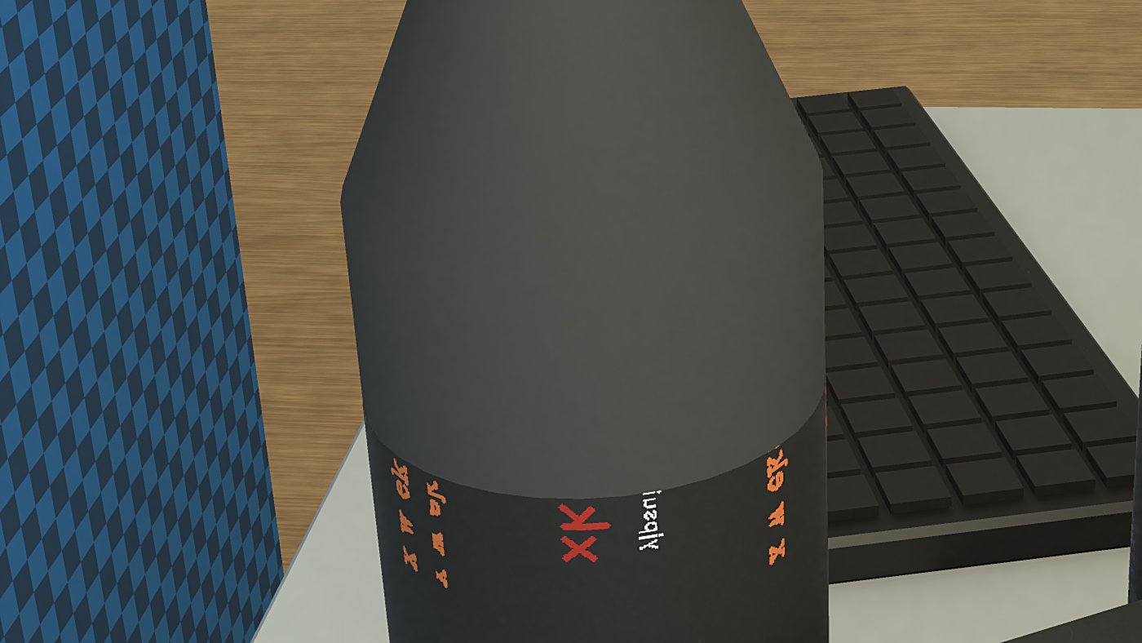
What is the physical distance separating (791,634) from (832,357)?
295 mm

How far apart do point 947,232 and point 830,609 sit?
0.629 feet

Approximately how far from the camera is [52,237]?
0.782 metres

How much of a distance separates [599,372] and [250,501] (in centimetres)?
67.3

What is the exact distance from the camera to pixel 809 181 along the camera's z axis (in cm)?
35.7

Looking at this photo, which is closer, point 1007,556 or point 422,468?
point 422,468

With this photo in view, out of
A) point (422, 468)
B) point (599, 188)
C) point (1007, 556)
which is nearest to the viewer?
point (599, 188)

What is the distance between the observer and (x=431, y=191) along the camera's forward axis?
34.2 centimetres

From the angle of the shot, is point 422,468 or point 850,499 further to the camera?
point 850,499

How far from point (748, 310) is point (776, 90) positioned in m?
0.035

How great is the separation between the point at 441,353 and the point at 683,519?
45mm

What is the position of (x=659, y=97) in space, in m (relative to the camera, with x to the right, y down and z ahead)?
(0.013, -0.032, 0.336)

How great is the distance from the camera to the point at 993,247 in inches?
28.68

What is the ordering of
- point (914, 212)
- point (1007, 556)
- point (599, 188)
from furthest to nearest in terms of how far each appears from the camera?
1. point (914, 212)
2. point (1007, 556)
3. point (599, 188)

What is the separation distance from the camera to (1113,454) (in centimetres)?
61.3

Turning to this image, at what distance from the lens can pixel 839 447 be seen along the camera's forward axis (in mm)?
624

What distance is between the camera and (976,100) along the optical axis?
302.7 centimetres

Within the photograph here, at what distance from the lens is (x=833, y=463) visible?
0.617 meters

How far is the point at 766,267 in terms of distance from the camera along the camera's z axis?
0.347 metres

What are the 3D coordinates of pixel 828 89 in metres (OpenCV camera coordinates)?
(0.340, -0.307, 3.094)

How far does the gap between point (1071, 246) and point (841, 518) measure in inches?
8.14

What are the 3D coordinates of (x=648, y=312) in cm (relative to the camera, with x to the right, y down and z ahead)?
(1.1, -0.1, 33.9)
